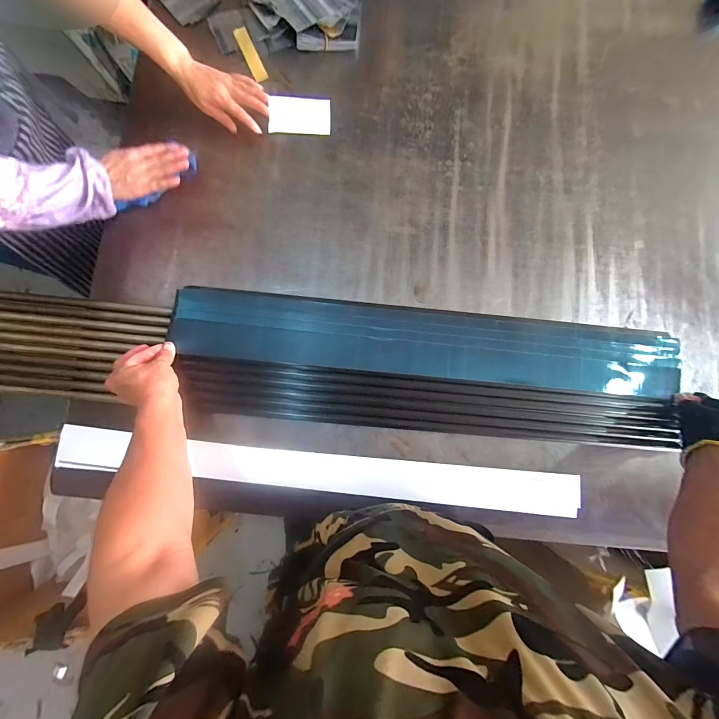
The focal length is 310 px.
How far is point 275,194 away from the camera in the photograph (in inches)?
23.02

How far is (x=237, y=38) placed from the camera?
0.615 meters

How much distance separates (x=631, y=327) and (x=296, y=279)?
0.629m

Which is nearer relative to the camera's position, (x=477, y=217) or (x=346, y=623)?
(x=346, y=623)

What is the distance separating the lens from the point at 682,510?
398mm

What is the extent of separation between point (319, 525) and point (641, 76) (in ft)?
3.519

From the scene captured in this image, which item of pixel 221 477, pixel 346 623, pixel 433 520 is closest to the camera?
pixel 346 623

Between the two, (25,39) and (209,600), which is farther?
(25,39)

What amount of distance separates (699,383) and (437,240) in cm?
54.0

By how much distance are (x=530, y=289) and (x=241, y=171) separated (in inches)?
23.42

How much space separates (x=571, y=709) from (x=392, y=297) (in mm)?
505

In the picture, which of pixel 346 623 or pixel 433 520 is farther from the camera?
pixel 433 520

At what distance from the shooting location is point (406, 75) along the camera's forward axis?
0.631m

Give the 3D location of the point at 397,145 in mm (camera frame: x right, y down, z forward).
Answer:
(74, -420, 603)

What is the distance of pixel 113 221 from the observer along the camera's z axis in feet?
1.883

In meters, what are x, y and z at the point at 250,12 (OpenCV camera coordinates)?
(-0.219, -0.697, 0.616)

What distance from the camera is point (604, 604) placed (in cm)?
72.9

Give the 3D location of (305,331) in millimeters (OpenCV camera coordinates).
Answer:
(-97, -50, 549)

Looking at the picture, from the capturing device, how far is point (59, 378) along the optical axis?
21.48 inches

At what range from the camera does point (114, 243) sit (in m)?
0.572

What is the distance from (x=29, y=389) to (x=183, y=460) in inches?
13.90

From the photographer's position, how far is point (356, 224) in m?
0.585

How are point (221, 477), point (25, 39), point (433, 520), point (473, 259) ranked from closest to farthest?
1. point (433, 520)
2. point (221, 477)
3. point (473, 259)
4. point (25, 39)
